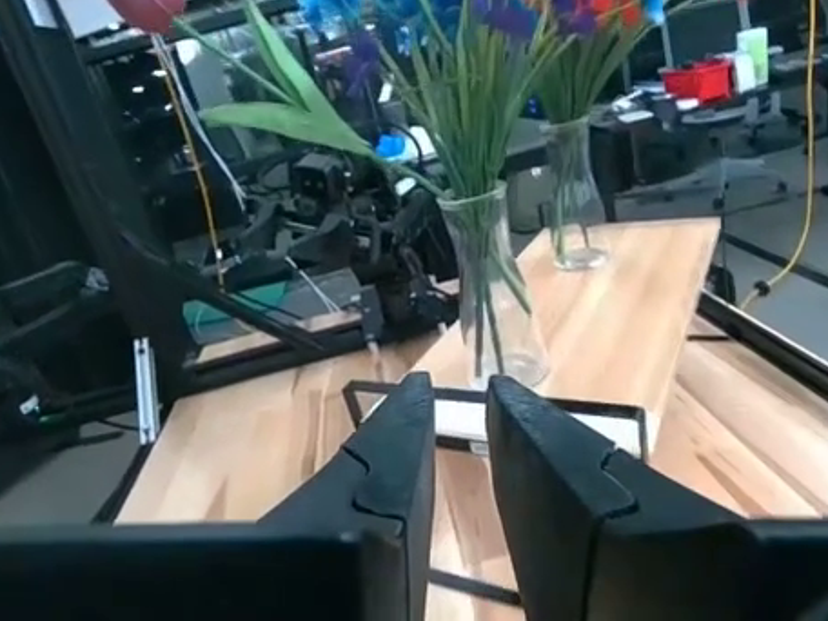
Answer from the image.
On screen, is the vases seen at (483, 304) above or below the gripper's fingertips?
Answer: Above.
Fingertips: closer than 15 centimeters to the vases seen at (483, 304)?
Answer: No.
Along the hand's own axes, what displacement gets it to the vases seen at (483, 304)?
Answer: Right 3.7 centimeters, down 9.2 centimeters and forward 27.6 centimeters.
